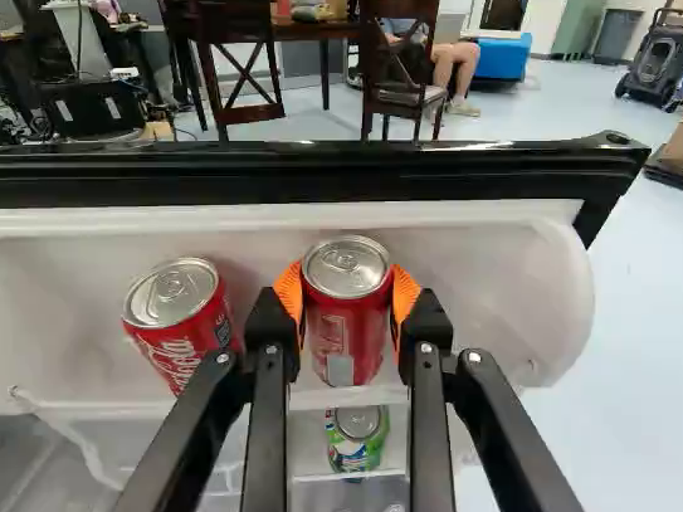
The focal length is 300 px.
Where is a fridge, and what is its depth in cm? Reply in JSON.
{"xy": [50, 227], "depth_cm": 16.9}
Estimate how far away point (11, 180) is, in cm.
16.0
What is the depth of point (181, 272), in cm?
18.8
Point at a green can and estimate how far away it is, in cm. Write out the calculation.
Pixel: (357, 430)
Endpoints: (328, 439), (384, 439)
Span in pixels = 384 - 328 = 56 px
Actual span ~ 5.3 cm
Distance = focal length * actual span / span in pixels = 300 * 5.3 / 56 = 28.4 cm
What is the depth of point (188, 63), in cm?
206.1
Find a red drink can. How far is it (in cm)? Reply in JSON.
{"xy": [346, 271], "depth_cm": 17.8}
